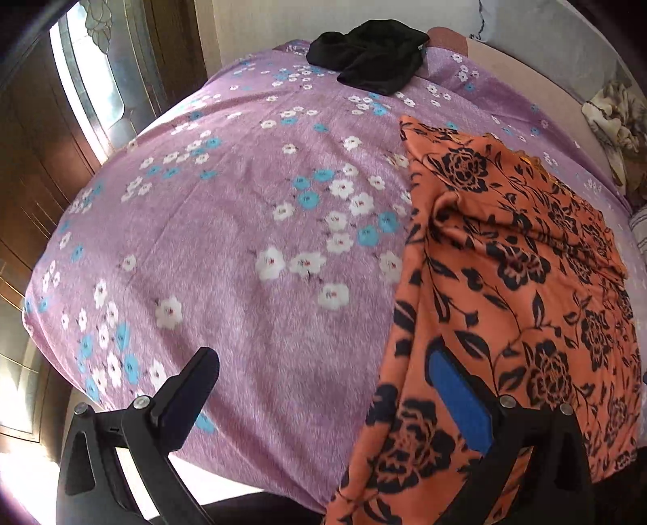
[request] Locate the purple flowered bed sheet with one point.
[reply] (x=243, y=242)
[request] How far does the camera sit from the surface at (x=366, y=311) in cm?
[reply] 15.7
